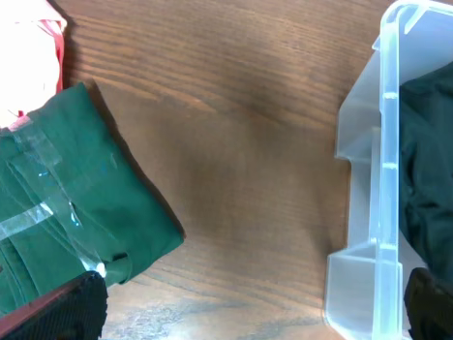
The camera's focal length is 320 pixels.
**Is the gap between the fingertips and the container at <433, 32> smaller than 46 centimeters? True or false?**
true

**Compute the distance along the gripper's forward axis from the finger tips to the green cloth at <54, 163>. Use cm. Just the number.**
16.0

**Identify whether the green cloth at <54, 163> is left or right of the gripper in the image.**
left

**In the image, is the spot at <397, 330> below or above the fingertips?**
below

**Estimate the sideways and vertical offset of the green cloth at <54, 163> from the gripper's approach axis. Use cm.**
left 15.7; down 3.1

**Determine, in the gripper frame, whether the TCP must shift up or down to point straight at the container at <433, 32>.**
up

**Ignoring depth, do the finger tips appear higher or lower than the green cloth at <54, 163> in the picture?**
lower

